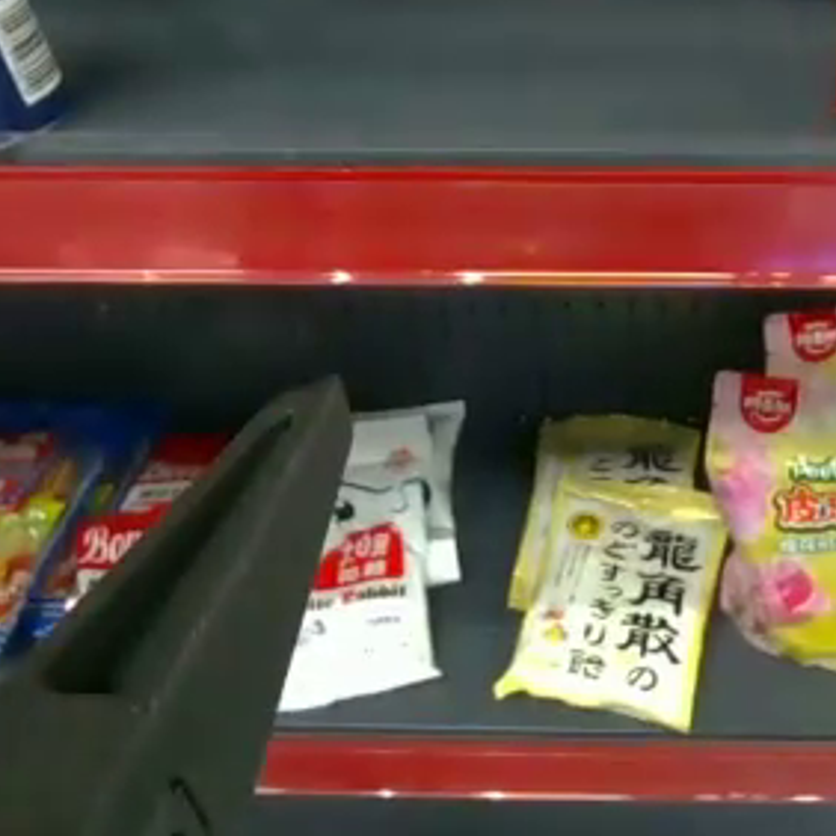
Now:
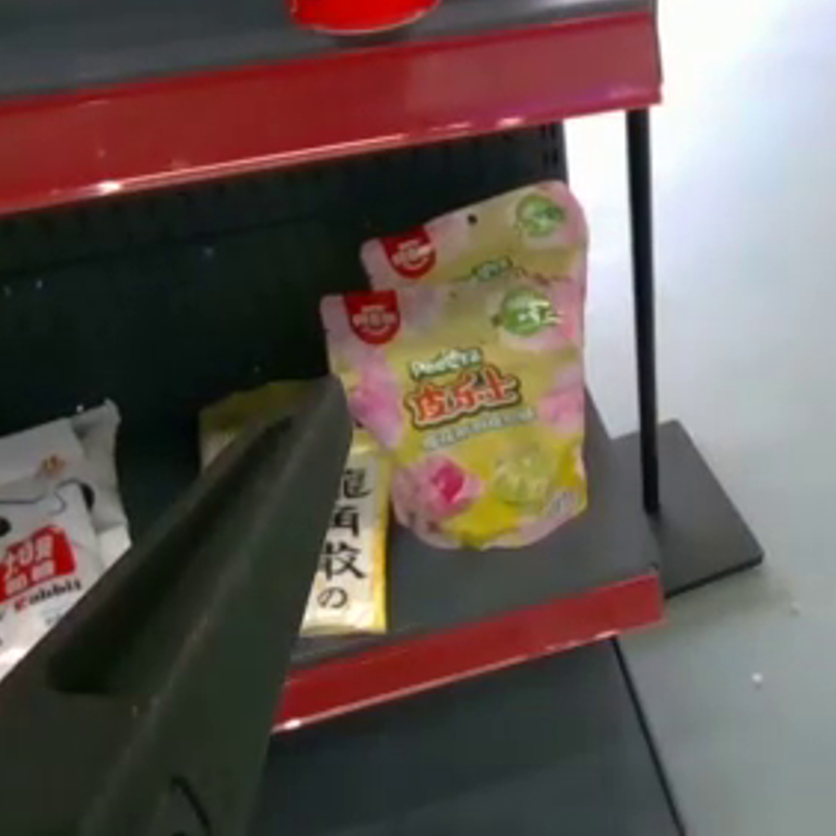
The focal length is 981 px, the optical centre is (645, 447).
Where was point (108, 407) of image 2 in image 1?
[458, 404]
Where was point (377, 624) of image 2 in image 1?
[682, 719]
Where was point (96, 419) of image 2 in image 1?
[445, 413]
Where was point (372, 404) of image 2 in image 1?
[737, 491]
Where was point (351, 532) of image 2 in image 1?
[673, 608]
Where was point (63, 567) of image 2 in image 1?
[393, 570]
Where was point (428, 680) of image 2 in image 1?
[717, 791]
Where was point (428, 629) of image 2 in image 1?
[728, 737]
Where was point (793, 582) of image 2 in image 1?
out of view
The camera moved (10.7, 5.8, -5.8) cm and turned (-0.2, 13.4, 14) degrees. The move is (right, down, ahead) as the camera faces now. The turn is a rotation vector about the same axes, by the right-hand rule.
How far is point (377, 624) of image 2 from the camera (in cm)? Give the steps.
Match in image 1: (682, 719)
Lens distortion: small
Without the rotation = (682, 719) rotated by (0.2, -13.4, -14) degrees = (518, 729)
Parallax in x = 518 − 377 = 141 px
Pixels from centre = 518 − 645 = -127 px
Depth = (focal length × move right − pixels from centre × move ahead) ÷ parallax = (981 × 10.7 − (-127) × (-5.8)) ÷ 141 = (10496.7 − 736.6) ÷ 141 = 9760.1 ÷ 141 = 69.2 cm
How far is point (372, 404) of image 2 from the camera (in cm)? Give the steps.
Match in image 1: (737, 491)
Lens distortion: small
Without the rotation = (737, 491) rotated by (0.2, -13.4, -14) degrees = (516, 492)
Parallax in x = 516 − 372 = 144 px
Pixels from centre = 516 − 645 = -129 px
Depth = (focal length × move right − pixels from centre × move ahead) ÷ parallax = (981 × 10.7 − (-129) × (-5.8)) ÷ 144 = (10496.7 − 748.2) ÷ 144 = 9748.5 ÷ 144 = 67.7 cm
